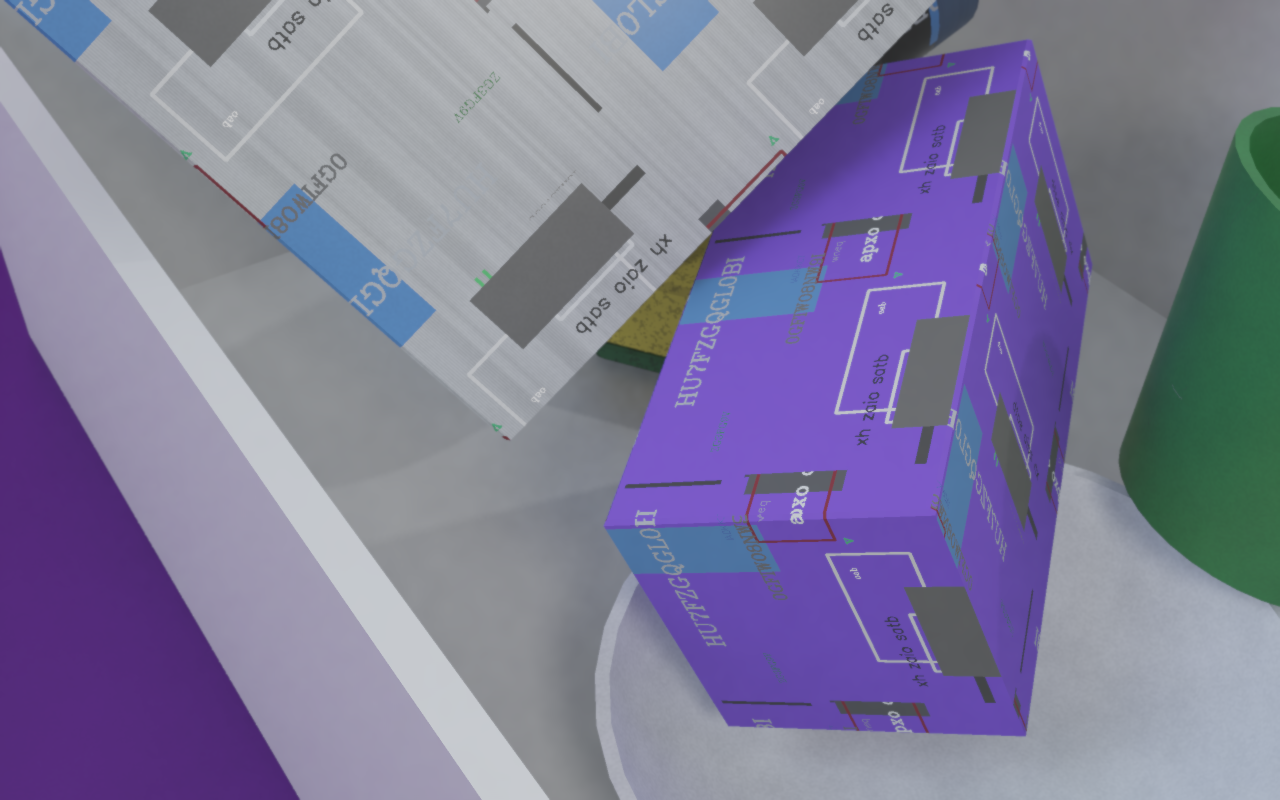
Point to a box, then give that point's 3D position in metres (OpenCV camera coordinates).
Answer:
(873, 413), at (0.042, 0.002, 0.283)

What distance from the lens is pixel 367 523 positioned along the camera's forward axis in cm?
41.8

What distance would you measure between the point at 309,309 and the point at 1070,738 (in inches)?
10.36

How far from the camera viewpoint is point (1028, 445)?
32.1 centimetres

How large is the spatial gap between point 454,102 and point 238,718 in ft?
0.52

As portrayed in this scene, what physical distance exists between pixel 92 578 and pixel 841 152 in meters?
0.22

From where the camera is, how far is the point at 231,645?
359mm

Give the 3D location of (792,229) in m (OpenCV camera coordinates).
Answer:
(0.032, -0.036, 0.331)

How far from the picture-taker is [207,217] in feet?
1.61

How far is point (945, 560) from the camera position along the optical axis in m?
0.27

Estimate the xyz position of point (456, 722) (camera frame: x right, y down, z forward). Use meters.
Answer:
(-0.026, 0.045, 0.220)

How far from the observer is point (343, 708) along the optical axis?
270 millimetres

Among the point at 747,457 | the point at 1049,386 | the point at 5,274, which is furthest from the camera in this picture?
the point at 5,274

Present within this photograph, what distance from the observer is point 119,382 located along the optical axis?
358 millimetres

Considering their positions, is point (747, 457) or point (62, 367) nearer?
point (747, 457)

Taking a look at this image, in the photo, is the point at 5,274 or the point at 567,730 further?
the point at 5,274

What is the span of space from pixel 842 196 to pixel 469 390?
0.09m

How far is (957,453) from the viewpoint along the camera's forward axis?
276 mm
